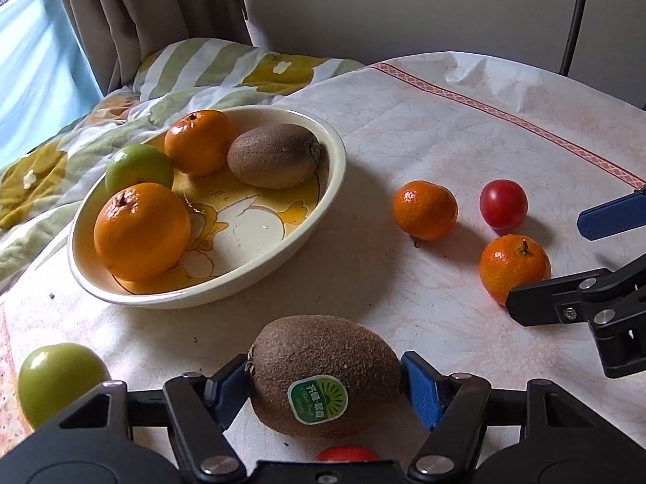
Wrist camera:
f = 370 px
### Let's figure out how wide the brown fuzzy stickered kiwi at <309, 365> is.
Around 5.6 cm, I'd say.

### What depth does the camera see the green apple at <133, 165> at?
22.0 cm, roughly.

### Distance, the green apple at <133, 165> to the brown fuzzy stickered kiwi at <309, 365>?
About 19.5 cm, straight-line.

